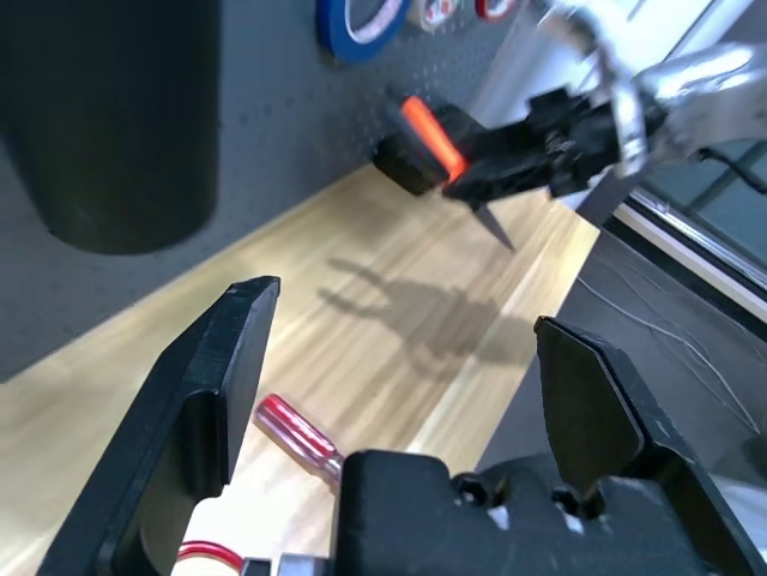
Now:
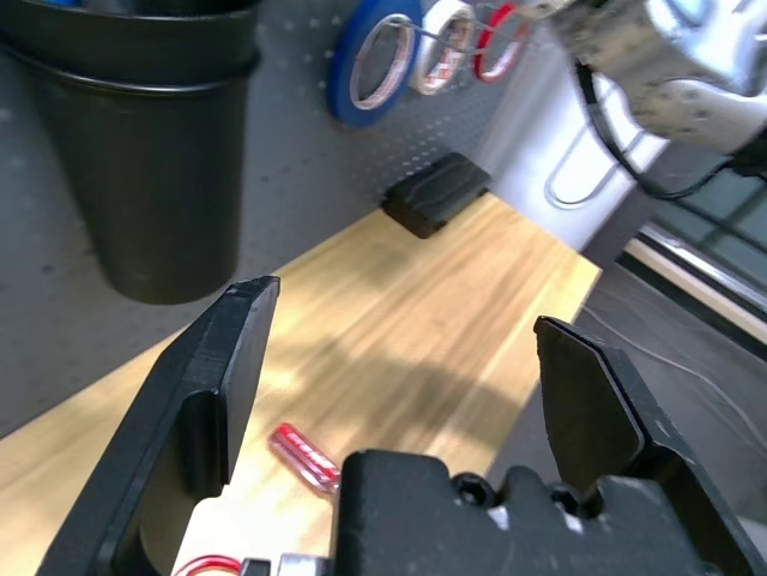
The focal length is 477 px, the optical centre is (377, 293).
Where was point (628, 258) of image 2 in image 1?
[616, 223]
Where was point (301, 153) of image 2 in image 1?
[286, 91]
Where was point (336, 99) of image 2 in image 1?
[328, 25]
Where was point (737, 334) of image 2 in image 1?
[719, 299]
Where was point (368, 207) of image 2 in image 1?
[359, 160]
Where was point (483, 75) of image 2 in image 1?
[486, 12]
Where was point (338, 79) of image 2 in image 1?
[330, 3]
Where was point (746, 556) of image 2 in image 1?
on the gripper
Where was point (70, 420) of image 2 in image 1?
[27, 394]
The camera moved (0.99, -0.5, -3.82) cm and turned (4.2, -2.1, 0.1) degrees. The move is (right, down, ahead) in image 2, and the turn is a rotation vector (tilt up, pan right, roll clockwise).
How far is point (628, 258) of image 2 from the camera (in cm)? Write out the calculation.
Same point in image 1: (616, 223)
Lens distortion: small
Without the rotation = (616, 223) rotated by (-4.2, 2.1, -0.1) degrees = (636, 257)
Shift in x = 636 - 628 = 8 px, too small to triangulate
Depth: about 205.8 cm
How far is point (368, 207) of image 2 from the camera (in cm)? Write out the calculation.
Same point in image 1: (359, 160)
Lens distortion: small
Without the rotation = (359, 160) rotated by (-4.2, 2.1, -0.1) degrees = (376, 197)
Shift in y = 197 - 207 = -10 px
Pixels from centre = 197 - 293 = -96 px
Depth = (focal length * move down - pixels from centre * move ahead) / shift = (477 * (-0.5) - (-96) * (-3.82)) / (-10) = (-238.5 - 366.72) / (-10) = -605.22 / (-10) = 60.5 cm
